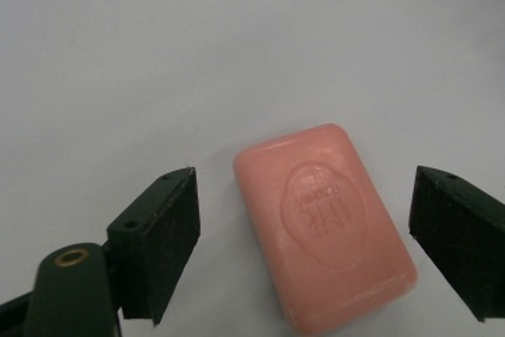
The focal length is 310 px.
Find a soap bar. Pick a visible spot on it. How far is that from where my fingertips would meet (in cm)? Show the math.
Where the fingertips would meet: at (299, 188), depth ≈ 11.4 cm
Soap bar: at (342, 270), depth ≈ 11.4 cm
Forward = object depth − fingertip depth = 11.4 − 11.4 = 0.0 cm
Right of the fingertips ≈ 1.6 cm
Down from the fingertips ≈ 3.1 cm
Total distance = √(forward² + right² + down²) = √(0.0² + 1.6² + 3.1²) = 3.5 cm
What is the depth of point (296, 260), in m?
0.115
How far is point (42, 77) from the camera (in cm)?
16.8
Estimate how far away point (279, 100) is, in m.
0.173
